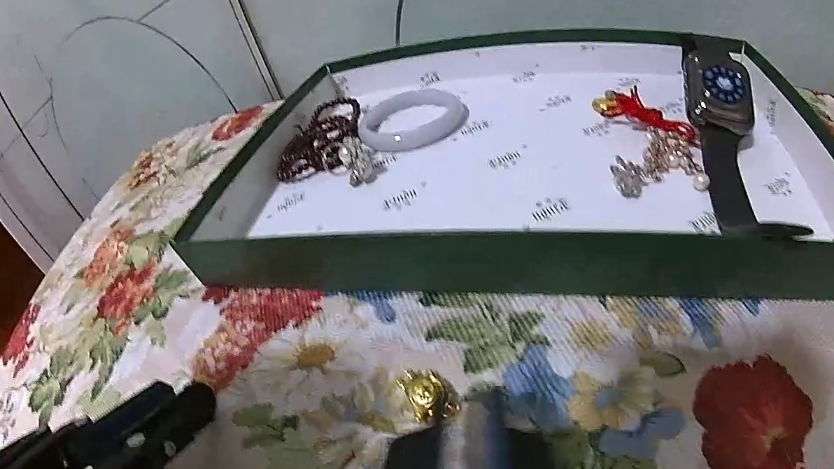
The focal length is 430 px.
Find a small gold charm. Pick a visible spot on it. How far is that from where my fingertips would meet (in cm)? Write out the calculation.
Where the fingertips would meet: at (471, 413), depth ≈ 12.9 cm
Small gold charm: at (427, 393), depth ≈ 14.6 cm
Ahead = object depth - fingertip depth = 14.6 - 12.9 = 1.7 cm
Right of the fingertips ≈ -1.5 cm
Down from the fingertips ≈ -0.2 cm
Total distance = √(ahead² + right² + down²) = √(1.7² + (-1.5)² + (-0.2)²) = 2.3 cm
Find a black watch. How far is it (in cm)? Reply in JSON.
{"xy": [719, 90], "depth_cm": 18.0}
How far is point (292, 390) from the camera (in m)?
0.157
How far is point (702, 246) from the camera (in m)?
0.125
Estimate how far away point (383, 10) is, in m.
0.320
